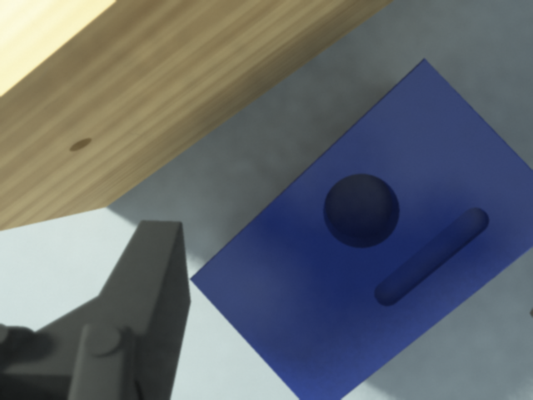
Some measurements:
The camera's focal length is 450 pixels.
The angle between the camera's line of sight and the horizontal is 79°.
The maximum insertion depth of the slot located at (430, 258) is 0.3 centimetres.
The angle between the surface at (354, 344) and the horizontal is 0°.
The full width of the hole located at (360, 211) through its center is 2.5 centimetres.
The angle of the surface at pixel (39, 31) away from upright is 90°.
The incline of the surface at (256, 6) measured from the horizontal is 90°.
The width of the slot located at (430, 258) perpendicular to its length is 0.9 centimetres.
